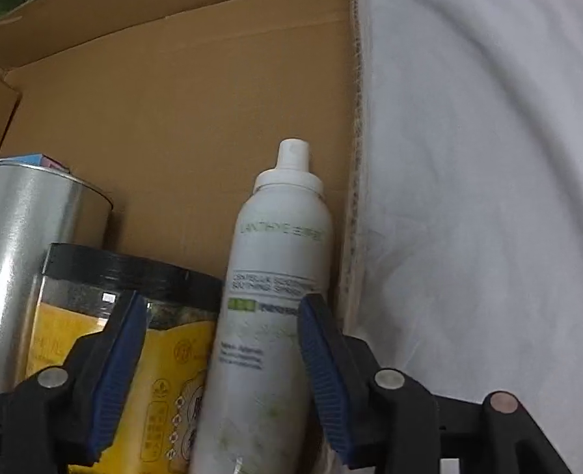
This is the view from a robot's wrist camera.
How far back from the lens is the spot at pixel (x=183, y=217)?
Options: 21.3 cm | 57.5 cm | 35.0 cm | 94.4 cm
21.3 cm
Q: distance between the spot at pixel (x=18, y=295) and the spot at pixel (x=177, y=255)?
Options: 18.1 cm | 8.7 cm
8.7 cm
So how far away from us is the spot at pixel (x=231, y=140) in this picture?
Options: 21.7 cm | 41.1 cm | 11.4 cm | 78.0 cm
21.7 cm
Is it the spot at pixel (x=177, y=255) or the spot at pixel (x=284, y=383) that's closer to the camera?
Options: the spot at pixel (x=284, y=383) | the spot at pixel (x=177, y=255)
the spot at pixel (x=284, y=383)
By what amount is the spot at pixel (x=16, y=110) deeper than the spot at pixel (x=18, y=295)?
Options: 13.9 cm | 8.6 cm
13.9 cm
Quick one: depth of the spot at pixel (x=20, y=43)?
Options: 28.4 cm | 15.0 cm
28.4 cm
Can you measure the spot at pixel (x=20, y=43) to the spot at pixel (x=183, y=217)?
Options: 122.1 cm | 57.7 cm | 27.3 cm
27.3 cm
